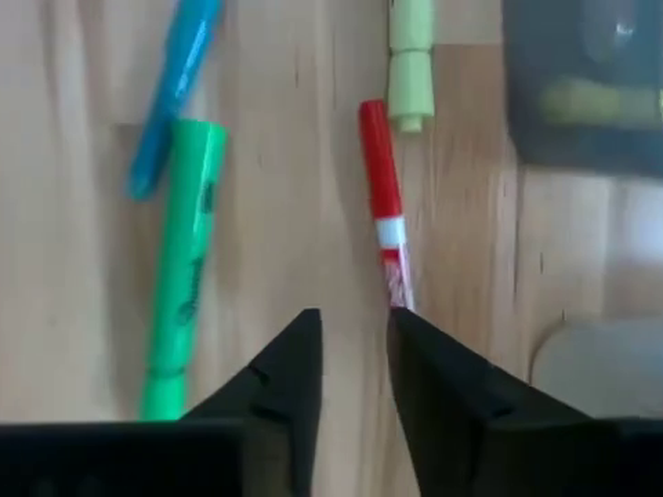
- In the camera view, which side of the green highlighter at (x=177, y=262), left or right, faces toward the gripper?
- Right
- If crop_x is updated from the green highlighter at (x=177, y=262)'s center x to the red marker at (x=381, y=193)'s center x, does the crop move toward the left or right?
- Right
